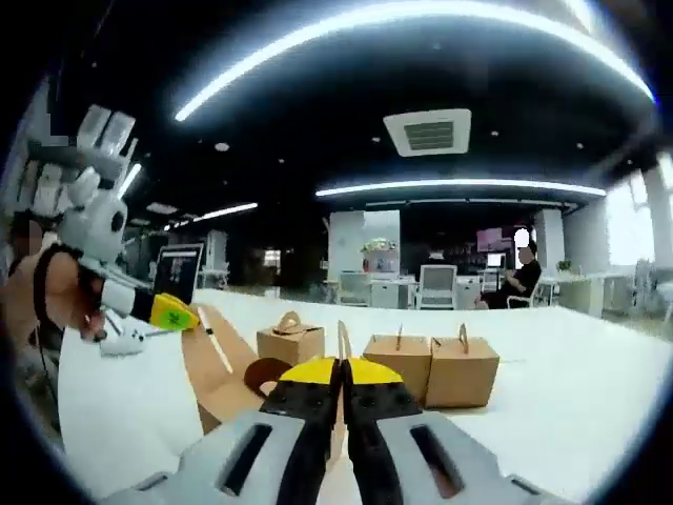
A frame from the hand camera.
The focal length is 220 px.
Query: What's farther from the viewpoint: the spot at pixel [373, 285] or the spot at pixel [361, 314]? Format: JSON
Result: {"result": "spot at pixel [373, 285]"}
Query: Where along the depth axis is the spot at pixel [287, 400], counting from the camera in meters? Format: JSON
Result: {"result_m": 0.06}
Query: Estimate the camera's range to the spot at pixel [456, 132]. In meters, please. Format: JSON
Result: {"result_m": 1.92}
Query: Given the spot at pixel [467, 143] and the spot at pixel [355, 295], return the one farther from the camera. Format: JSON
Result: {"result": "spot at pixel [355, 295]"}
